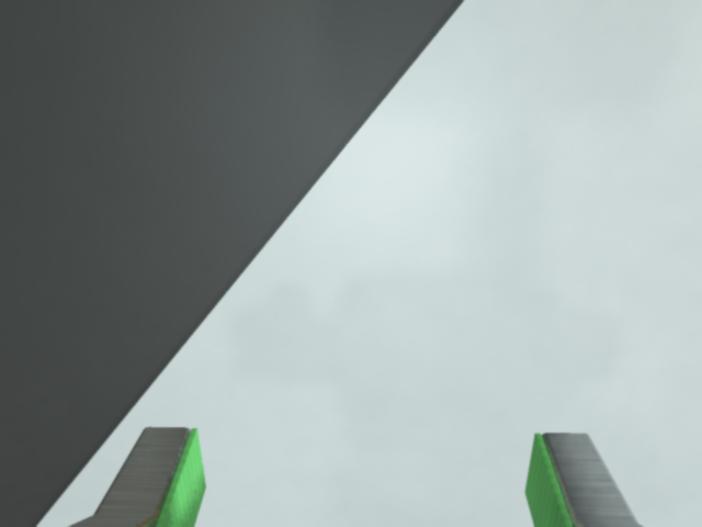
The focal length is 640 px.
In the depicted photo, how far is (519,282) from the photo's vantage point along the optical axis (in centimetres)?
26.9

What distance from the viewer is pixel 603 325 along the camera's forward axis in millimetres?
277

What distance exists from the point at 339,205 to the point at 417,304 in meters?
0.06

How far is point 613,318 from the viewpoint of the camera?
0.903ft

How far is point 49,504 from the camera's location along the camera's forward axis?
33.6 cm

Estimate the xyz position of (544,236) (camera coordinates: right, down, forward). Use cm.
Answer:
(7.9, -1.1, 25.9)

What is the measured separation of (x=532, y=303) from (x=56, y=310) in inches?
8.21

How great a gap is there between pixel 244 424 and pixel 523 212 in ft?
0.54

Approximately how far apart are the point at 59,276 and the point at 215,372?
0.08 meters

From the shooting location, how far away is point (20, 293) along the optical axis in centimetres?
28.1

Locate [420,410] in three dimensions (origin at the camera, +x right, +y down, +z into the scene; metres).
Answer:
(0.033, 0.069, 0.300)

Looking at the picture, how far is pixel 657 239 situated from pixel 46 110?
246 mm

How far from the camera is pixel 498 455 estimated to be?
0.31 m

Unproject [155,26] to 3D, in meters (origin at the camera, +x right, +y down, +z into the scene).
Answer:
(-0.070, -0.085, 0.230)

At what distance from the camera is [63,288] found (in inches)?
10.97

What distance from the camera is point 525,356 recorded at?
285 mm

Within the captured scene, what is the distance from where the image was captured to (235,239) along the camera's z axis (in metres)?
0.27
